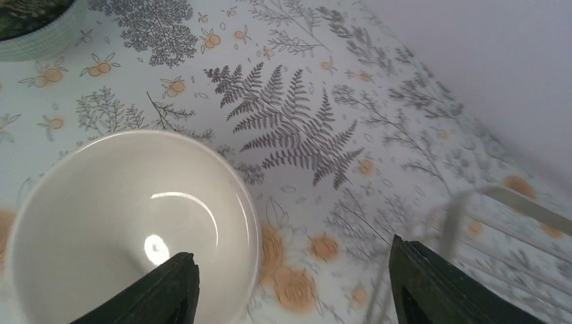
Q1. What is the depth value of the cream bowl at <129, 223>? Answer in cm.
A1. 18.9 cm

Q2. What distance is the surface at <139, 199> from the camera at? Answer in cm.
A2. 18.9 cm

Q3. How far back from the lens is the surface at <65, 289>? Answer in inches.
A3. 5.7 in

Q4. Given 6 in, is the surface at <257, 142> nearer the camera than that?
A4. No

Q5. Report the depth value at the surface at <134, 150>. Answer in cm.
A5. 15.2 cm

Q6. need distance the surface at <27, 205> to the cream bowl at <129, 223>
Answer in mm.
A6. 62 mm

